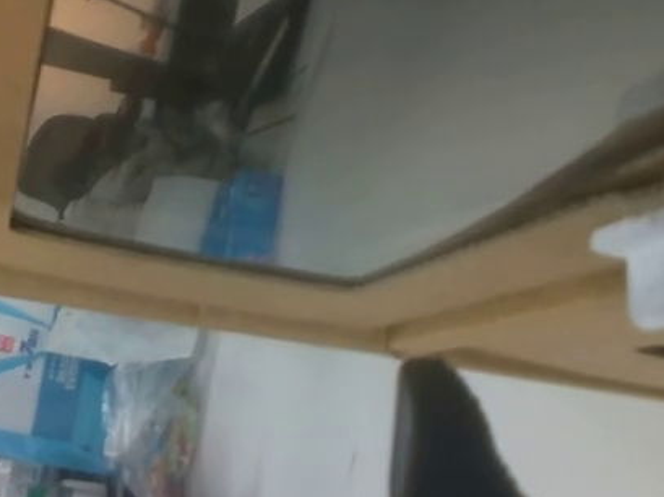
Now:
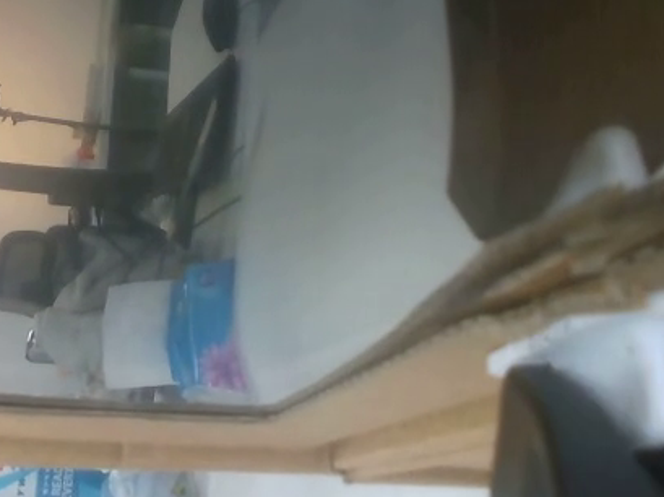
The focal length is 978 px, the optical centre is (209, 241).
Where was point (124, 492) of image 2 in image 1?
[126, 387]
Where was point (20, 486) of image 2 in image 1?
[27, 369]
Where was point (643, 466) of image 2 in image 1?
on the gripper
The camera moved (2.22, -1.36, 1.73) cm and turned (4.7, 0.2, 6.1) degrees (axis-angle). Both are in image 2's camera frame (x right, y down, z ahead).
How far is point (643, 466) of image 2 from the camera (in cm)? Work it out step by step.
In image 1: it moves with the camera, so can't triangulate
Depth by eye ≈ 7.2 cm
